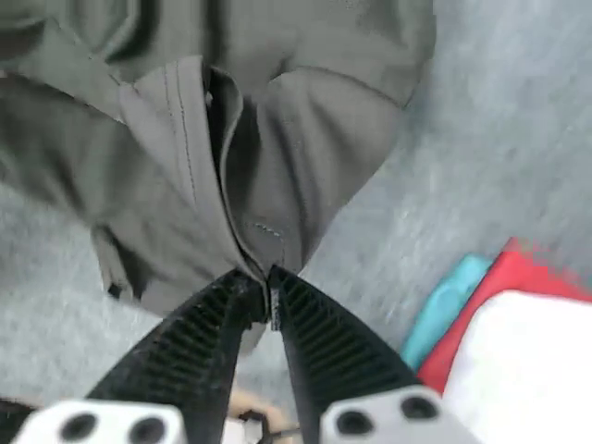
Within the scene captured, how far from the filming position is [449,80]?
0.723 ft

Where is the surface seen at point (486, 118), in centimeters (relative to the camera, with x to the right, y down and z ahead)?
(10.5, -5.2, 22.6)

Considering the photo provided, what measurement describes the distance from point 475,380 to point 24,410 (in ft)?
0.960

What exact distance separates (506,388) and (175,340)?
0.641ft

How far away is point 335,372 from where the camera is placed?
89 millimetres

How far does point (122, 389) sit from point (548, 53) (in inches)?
9.62

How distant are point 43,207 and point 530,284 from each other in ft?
0.914

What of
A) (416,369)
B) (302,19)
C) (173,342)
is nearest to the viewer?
(173,342)

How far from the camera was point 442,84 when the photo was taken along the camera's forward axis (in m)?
0.221

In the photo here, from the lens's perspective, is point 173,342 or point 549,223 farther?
point 549,223

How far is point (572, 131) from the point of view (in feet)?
0.755

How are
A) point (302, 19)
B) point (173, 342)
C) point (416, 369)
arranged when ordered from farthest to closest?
point (416, 369) > point (302, 19) > point (173, 342)

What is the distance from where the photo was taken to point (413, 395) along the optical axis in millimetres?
78

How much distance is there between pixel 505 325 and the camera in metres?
0.222

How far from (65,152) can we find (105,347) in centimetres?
12.9

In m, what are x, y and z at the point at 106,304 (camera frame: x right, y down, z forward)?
(-0.115, 0.055, 0.265)

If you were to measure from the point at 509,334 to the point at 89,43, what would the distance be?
0.264 metres

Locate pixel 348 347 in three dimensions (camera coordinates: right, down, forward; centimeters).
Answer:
(1.3, 3.0, 9.6)

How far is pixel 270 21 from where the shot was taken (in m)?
0.206

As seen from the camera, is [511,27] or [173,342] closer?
[173,342]

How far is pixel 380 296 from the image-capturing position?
10.13 inches

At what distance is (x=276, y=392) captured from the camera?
282 millimetres
